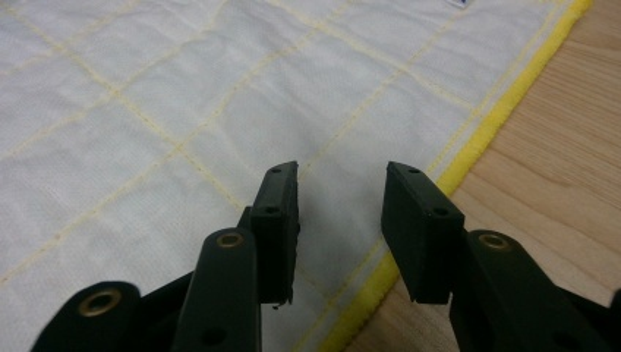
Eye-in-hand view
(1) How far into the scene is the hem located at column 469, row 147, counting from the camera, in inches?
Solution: About 5.0 in
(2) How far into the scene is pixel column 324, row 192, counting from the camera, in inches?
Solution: About 4.7 in
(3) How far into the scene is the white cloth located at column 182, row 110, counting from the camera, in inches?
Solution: About 5.4 in
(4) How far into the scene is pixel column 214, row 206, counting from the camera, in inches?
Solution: About 4.5 in
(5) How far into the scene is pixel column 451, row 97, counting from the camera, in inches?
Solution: About 5.5 in
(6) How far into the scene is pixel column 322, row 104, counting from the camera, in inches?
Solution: About 5.5 in
